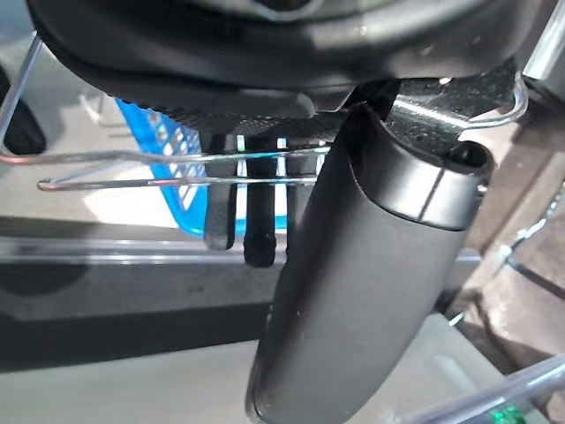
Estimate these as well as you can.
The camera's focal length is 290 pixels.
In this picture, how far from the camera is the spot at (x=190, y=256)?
Approximately 24.2 inches
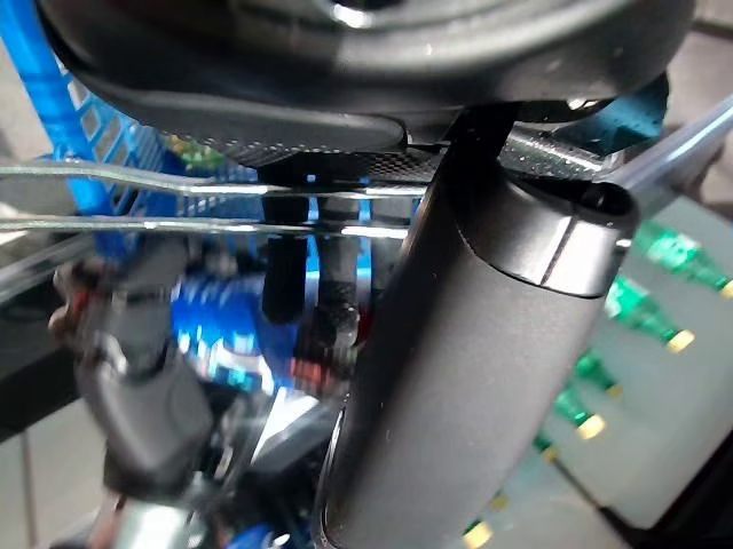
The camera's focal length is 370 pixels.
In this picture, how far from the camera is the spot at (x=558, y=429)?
Approximately 27.7 inches
